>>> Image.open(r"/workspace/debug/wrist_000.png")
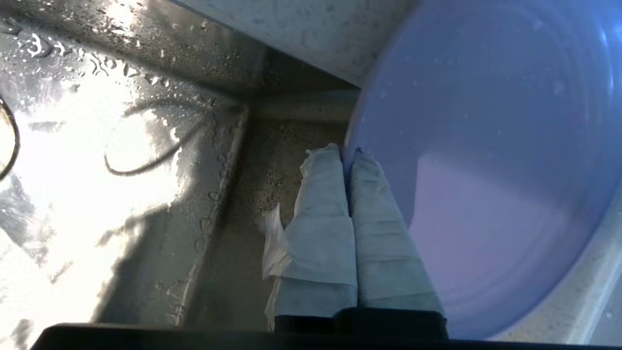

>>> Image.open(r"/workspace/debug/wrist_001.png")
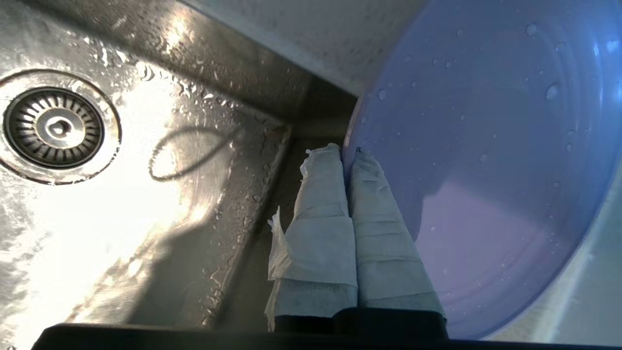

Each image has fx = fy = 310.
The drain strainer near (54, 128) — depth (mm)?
337
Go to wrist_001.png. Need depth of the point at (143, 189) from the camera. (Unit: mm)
375
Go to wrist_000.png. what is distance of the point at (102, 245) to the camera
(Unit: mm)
316
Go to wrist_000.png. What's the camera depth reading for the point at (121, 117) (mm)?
300
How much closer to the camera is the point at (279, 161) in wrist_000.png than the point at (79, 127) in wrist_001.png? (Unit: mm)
64
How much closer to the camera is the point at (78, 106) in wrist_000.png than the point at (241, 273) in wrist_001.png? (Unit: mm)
136
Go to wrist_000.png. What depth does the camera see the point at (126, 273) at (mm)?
331
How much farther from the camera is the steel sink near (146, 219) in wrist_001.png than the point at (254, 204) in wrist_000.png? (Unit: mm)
75
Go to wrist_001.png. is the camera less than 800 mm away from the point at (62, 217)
yes
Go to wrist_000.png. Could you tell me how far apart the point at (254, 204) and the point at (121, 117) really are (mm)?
153
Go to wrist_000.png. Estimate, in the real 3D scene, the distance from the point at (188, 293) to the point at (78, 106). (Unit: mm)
224
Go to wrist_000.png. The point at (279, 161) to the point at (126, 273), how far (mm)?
209
